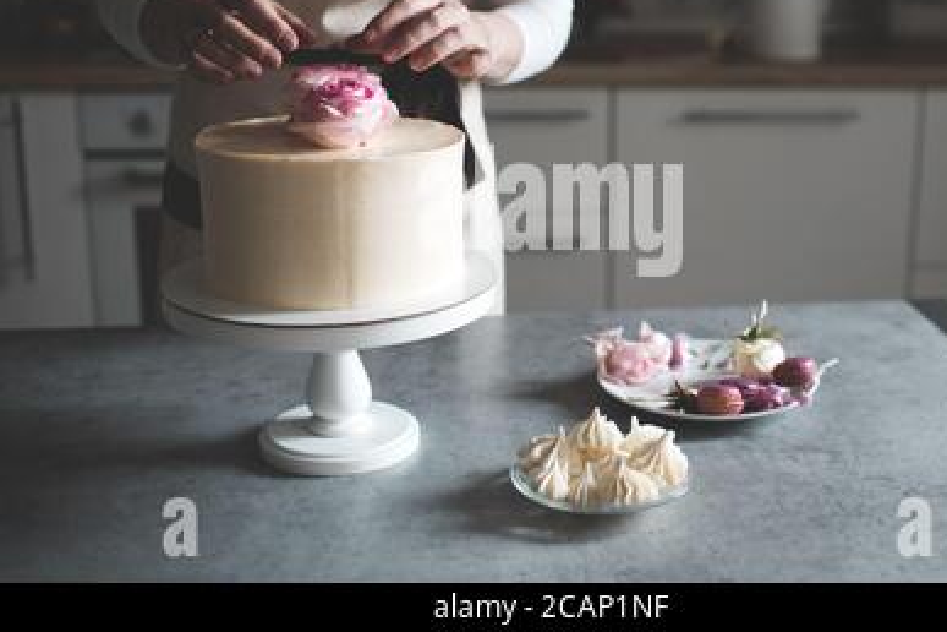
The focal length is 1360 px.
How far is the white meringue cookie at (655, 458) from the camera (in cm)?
102.8
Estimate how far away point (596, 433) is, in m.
1.047
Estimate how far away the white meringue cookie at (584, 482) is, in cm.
99.5
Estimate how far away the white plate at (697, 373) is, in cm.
122.8
